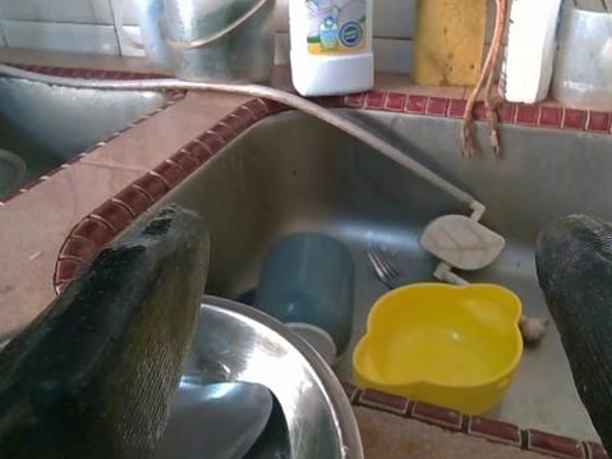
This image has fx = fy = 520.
* **measured depth of the spot at pixel (326, 391) (centimeters):** 16.5
* **the spot at pixel (115, 95) observed depth (centimeters):** 58.3
* **the spot at pixel (99, 12) depth (from camera) (centimeters):** 64.4
* **direct distance the spot at pixel (115, 95)–the spot at pixel (225, 7) (centimeters):** 19.7
